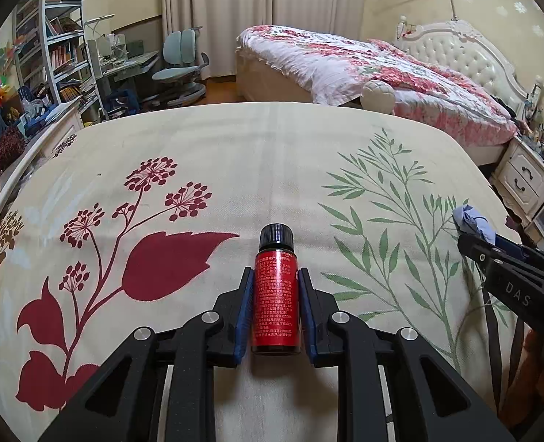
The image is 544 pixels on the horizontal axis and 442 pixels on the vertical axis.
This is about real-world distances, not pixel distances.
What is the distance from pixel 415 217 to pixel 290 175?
113 millimetres

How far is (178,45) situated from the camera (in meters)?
1.566

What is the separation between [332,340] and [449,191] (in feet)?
0.726

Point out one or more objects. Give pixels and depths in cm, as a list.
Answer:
- leaf-printed bedspread [261,159]: 20.4 cm
- small red bottle [276,307]: 9.4 cm

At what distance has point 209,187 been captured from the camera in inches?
7.06

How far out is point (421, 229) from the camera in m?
0.153

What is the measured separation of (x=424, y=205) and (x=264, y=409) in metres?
0.199

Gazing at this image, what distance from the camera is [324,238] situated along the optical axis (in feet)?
0.484

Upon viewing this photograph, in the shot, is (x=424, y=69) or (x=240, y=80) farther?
(x=240, y=80)

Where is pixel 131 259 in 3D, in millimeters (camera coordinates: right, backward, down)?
(-99, -134, 27)

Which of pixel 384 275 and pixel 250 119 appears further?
pixel 250 119

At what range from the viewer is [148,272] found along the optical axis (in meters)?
0.129

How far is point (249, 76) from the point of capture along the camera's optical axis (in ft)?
5.018

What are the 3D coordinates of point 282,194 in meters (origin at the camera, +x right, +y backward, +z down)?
(0.008, -0.174, -0.020)

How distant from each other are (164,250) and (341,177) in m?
0.154

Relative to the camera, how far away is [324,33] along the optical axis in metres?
2.053

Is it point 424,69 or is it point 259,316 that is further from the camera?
point 424,69

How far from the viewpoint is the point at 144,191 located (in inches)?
7.04
